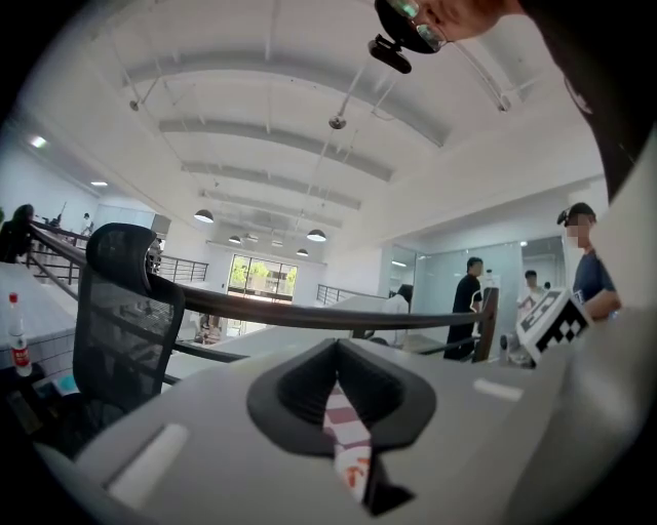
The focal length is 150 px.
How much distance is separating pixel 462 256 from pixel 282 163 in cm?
479.7

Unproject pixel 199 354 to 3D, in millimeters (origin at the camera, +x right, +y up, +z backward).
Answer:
(-473, -330, -407)

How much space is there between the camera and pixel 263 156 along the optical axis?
2908 millimetres

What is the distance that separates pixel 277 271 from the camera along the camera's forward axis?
537.5 centimetres

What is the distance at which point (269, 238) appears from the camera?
18.236 feet

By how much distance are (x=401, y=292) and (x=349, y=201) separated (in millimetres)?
3049

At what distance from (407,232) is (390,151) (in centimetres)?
163.0

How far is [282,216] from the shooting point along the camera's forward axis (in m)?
5.418

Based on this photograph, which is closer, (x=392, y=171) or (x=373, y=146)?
(x=373, y=146)

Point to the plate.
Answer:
(354, 473)

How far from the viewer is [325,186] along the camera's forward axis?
3.859 metres

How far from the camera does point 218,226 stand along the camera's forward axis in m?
5.100

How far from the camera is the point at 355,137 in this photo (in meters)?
2.375

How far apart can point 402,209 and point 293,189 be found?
108.19 inches

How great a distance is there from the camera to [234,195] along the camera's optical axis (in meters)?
4.266

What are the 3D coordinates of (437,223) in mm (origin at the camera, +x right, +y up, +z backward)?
(1638, 614, -2086)

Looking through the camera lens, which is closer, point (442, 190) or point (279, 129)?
point (442, 190)

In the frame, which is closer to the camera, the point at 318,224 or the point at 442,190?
the point at 442,190
